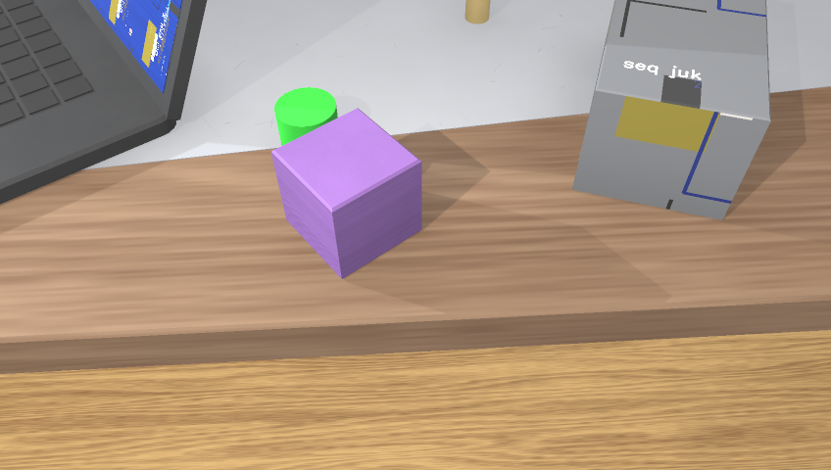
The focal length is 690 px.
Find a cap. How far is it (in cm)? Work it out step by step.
Location: (303, 112)
Opposite edges: (277, 122), (331, 95)
Size in the image = √((331 − 277)² + (122 − 95)²) = 60 px
True size ≈ 3.3 cm
Distance = focal length × true size / size in the image = 690 × 3.3 / 60 = 38.0 cm
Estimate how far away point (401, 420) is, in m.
1.000
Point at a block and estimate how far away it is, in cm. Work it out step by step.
Location: (350, 190)
Opposite edges: (316, 129), (390, 248)
Size in the image = √((390 − 316)² + (248 − 129)²) = 140 px
True size ≈ 6.4 cm
Distance = focal length × true size / size in the image = 690 × 6.4 / 140 = 31.5 cm
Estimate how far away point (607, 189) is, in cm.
34.6
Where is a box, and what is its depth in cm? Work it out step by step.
Location: (678, 104)
Opposite edges: (597, 80), (770, 115)
Size in the image = √((770 − 597)² + (115 − 80)²) = 177 px
True size ≈ 7.3 cm
Distance = focal length × true size / size in the image = 690 × 7.3 / 177 = 28.5 cm
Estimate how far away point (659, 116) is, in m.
0.306
